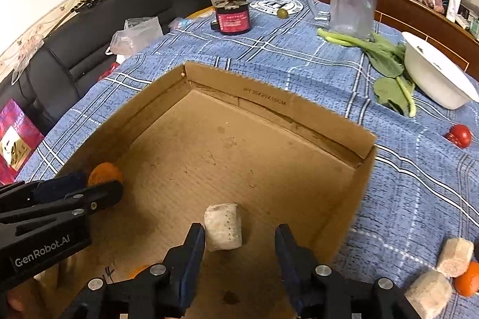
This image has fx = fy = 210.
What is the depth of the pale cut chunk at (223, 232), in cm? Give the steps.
True size: about 2.7 cm
Edges: (221, 204), (225, 249)
Size in pixels = sqrt((225 - 221)^2 + (249 - 204)^2) = 45 px
Depth = focal length * true size / size in pixels = 210 * 2.7 / 45 = 12.6 cm
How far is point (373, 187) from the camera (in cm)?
14.9
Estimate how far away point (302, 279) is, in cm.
7.3
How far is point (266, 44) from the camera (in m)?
0.28
